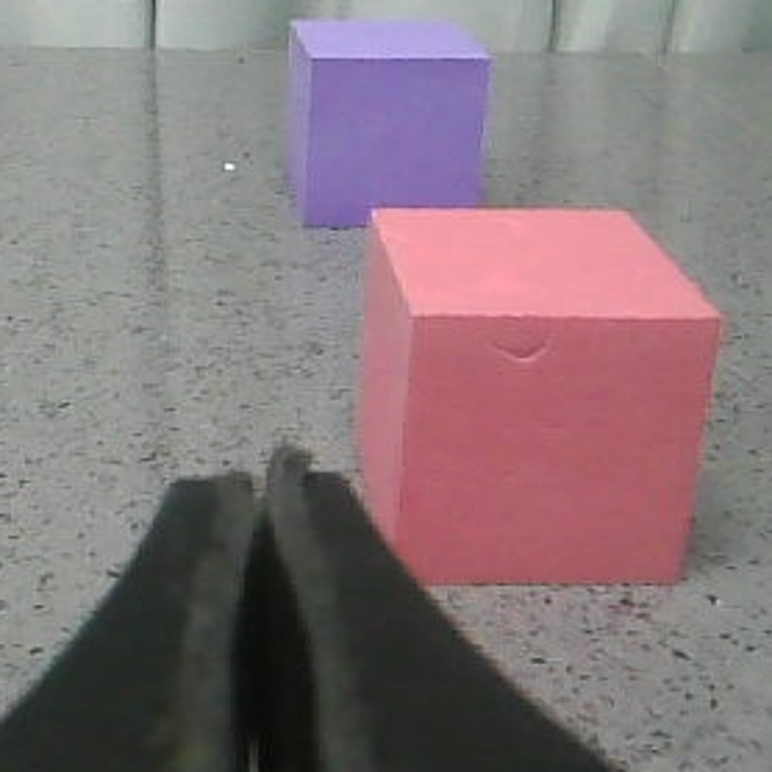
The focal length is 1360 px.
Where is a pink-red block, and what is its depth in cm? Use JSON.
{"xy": [540, 345], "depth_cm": 25.8}
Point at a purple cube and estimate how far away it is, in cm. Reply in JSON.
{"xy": [384, 90], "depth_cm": 45.4}
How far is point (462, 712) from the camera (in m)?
0.079
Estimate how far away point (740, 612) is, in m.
0.271
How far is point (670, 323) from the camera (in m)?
0.257
